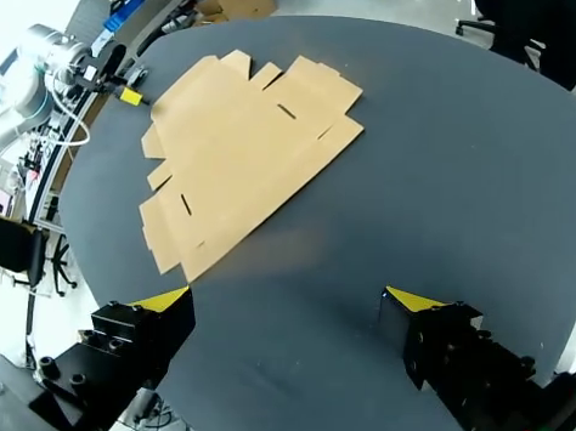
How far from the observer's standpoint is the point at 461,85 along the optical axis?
0.247m

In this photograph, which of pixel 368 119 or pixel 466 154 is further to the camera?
pixel 368 119

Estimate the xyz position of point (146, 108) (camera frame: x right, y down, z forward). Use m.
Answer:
(-0.332, -0.246, 0.495)

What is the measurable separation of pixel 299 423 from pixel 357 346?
4.51 inches

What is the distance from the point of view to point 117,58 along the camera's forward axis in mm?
373

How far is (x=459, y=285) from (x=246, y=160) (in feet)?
0.960

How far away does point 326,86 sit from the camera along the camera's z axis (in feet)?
1.017

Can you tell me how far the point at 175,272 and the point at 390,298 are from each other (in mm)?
306

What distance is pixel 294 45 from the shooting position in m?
0.372

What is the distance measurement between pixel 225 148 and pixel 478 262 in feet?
1.140

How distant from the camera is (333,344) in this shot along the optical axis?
230 millimetres

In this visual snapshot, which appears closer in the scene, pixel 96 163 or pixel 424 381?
pixel 424 381

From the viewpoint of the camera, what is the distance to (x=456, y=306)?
0.250 ft

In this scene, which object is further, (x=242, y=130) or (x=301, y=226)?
(x=242, y=130)

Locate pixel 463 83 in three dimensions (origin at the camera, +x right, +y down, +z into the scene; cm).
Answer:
(23.3, -17.2, 24.6)

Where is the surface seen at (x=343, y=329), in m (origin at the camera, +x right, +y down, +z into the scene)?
(0.054, 0.113, 0.231)

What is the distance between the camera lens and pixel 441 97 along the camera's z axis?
254 mm

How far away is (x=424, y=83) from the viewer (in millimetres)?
267

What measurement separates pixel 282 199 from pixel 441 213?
17.6cm

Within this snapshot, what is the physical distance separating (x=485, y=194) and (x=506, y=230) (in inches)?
1.75

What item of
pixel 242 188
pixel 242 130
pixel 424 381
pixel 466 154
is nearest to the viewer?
pixel 424 381

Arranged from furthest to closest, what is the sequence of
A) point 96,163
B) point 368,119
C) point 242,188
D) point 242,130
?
point 96,163
point 242,130
point 242,188
point 368,119

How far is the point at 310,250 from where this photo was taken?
0.874ft
